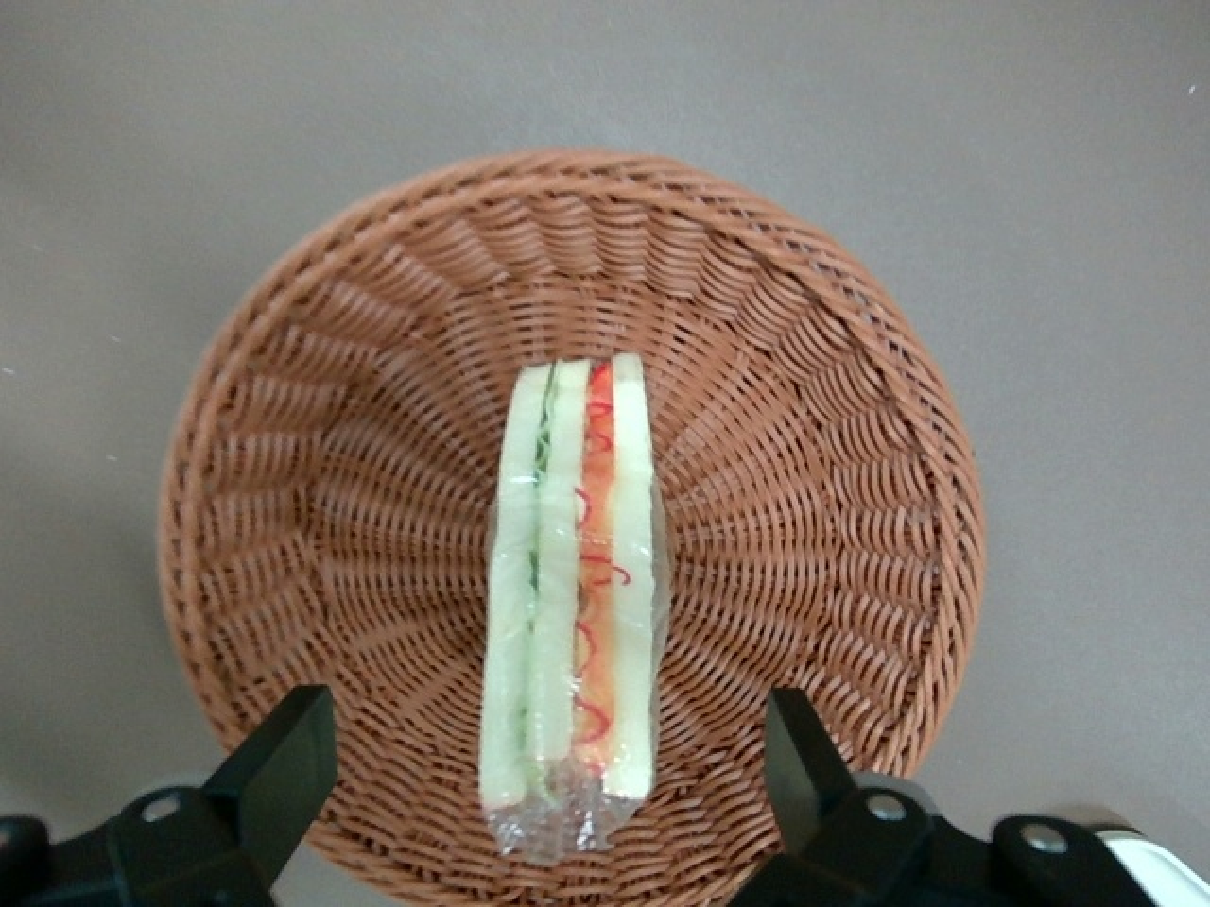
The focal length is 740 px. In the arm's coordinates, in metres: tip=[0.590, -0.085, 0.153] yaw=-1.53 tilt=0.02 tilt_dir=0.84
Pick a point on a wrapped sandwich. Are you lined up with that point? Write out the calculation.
Wrapped sandwich: at (568, 607)
Where the gripper would land: (568, 624)
Offset right in the image ~ 0.000 m
Offset up in the image ~ 0.004 m
Image right, in the arm's axes = (cos(yaw), sin(yaw)) = (cos(-1.53), sin(-1.53)) = (0.041, -0.999)
Image up, in the arm's axes = (-sin(yaw), cos(yaw)) = (0.999, 0.041)
Move = offset right * image right + offset up * image up = 0.000 * (0.041, -0.999) + 0.004 * (0.999, 0.041) = (0.004, 0.000) m
Target = tip + move = (0.590, -0.085) + (0.004, 0.000) = (0.594, -0.085) m
Length of the move = sqrt(0.004**2 + 0.000**2) = 0.004 m
Lined up (within 0.02 m)? 0.004 < 0.02, so yes
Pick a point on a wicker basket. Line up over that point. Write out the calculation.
Wicker basket: at (830, 433)
Where the gripper would land: (568, 624)
Offset right in the image ~ 0.100 m
Offset up in the image ~ 0.043 m
Image right, in the arm's axes = (cos(yaw), sin(yaw)) = (cos(-1.53), sin(-1.53)) = (0.041, -0.999)
Image up, in the arm's axes = (-sin(yaw), cos(yaw)) = (0.999, 0.041)
Move = offset right * image right + offset up * image up = 0.100 * (0.041, -0.999) + 0.043 * (0.999, 0.041) = (0.047, -0.098) m
Target = tip + move = (0.590, -0.085) + (0.047, -0.098) = (0.637, -0.183) m
Length of the move = sqrt(0.047**2 + (-0.098)**2) = 0.109 m
Lined up before moving (within 0.02 m)? 0.109 >= 0.02, so no
